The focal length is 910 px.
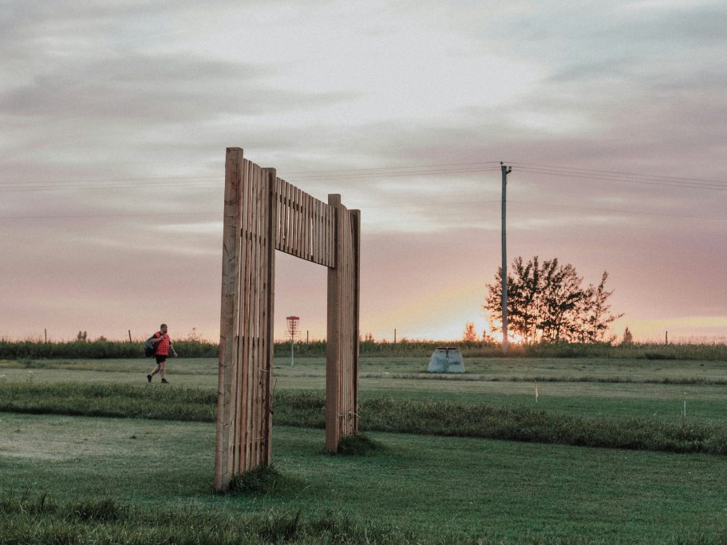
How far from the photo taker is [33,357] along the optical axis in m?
54.0

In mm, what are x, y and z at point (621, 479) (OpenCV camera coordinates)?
(3338, 2676, 11737)

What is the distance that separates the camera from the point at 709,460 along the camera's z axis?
44.7 feet

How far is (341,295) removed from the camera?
13318 mm

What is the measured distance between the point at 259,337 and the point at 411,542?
158 inches

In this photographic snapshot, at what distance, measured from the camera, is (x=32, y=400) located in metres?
20.4

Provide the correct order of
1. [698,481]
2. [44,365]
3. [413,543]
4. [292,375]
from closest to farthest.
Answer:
[413,543] < [698,481] < [292,375] < [44,365]

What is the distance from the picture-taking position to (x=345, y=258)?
1375cm

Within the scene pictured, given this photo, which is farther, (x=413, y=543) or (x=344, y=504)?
(x=344, y=504)

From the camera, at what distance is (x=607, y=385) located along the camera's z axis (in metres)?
30.5

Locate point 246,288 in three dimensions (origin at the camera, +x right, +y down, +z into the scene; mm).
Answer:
(-1267, 174, 9917)

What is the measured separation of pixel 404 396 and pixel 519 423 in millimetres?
7137

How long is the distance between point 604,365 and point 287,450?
3231 cm

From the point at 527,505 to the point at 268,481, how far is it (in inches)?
111

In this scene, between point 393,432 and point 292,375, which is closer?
point 393,432

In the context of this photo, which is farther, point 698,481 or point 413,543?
point 698,481

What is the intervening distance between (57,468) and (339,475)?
3.48 m

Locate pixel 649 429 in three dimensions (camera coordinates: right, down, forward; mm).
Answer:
(4991, 2739, 15785)

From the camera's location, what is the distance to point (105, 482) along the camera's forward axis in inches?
406

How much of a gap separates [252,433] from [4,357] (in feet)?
159

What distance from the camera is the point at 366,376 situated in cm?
3360

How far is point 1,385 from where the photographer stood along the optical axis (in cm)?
2355

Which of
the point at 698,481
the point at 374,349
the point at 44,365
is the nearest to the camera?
the point at 698,481
